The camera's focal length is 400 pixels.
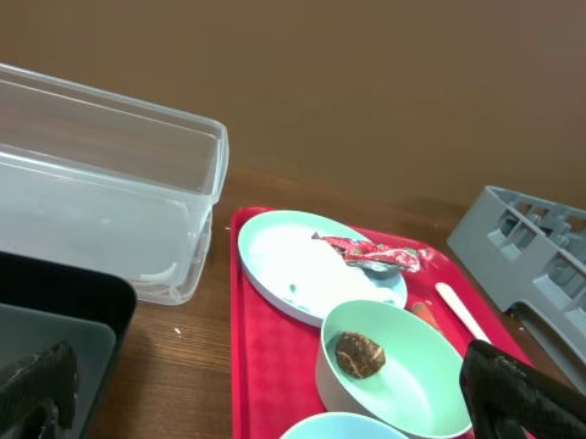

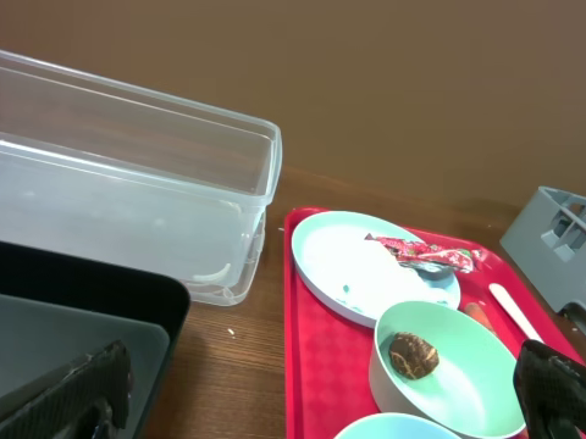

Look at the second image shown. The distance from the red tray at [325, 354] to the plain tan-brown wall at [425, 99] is 40 cm.
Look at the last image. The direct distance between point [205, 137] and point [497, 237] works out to 45 cm.
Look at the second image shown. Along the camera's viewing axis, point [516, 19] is 50 cm out.
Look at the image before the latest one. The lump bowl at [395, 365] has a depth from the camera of 33 cm.
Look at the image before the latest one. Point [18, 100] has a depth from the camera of 39 cm.
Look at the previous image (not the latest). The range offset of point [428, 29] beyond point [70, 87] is 14 cm.
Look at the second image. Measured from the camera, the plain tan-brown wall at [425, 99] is 55 cm away.
